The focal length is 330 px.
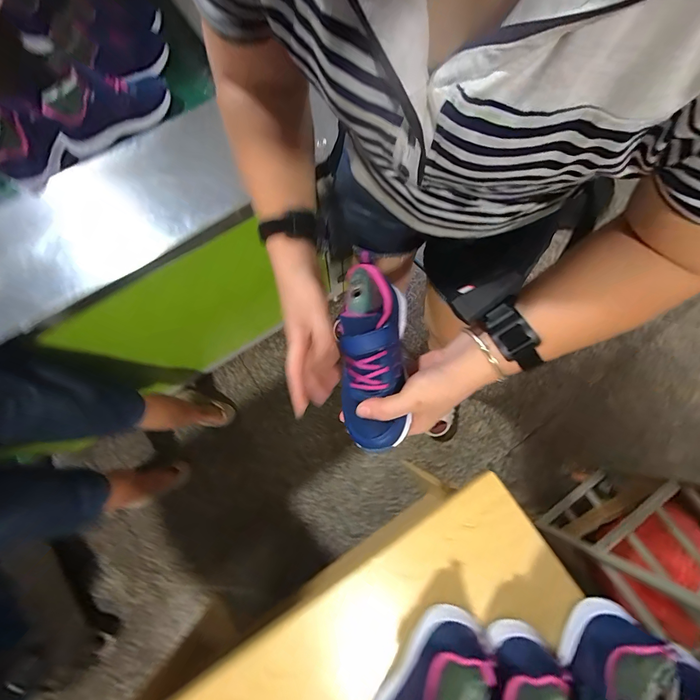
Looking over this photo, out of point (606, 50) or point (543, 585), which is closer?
point (606, 50)

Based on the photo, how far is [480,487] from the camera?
1.442ft

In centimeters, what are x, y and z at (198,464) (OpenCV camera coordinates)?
(-49.9, 37.8, 109.9)

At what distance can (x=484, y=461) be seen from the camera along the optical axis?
46.11 inches

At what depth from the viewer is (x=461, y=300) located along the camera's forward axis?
333 mm

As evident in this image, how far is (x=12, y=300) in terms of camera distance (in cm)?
54.0

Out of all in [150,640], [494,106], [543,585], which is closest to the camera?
[494,106]

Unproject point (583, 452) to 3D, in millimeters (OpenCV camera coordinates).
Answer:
(792, 348, 1132)

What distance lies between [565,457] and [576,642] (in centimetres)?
88.9

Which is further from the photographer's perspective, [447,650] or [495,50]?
[447,650]

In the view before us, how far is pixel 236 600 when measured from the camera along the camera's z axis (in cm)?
103.4

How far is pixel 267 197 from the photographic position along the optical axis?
1.176ft

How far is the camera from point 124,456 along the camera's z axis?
120.3 centimetres

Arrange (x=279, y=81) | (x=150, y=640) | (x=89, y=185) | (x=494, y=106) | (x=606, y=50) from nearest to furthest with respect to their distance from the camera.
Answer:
(x=606, y=50) < (x=494, y=106) < (x=279, y=81) < (x=89, y=185) < (x=150, y=640)

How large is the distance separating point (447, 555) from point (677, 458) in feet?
4.007

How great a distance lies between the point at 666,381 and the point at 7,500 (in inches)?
74.57

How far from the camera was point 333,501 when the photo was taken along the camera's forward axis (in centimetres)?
114.4

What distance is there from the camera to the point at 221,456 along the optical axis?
113.1 centimetres

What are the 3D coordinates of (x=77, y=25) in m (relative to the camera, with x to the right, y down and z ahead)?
(-0.494, -0.589, 0.605)

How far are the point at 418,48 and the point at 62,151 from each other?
76.6 cm

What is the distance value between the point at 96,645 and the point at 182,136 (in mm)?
1379

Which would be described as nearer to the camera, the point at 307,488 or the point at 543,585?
the point at 543,585

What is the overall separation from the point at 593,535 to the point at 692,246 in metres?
0.930
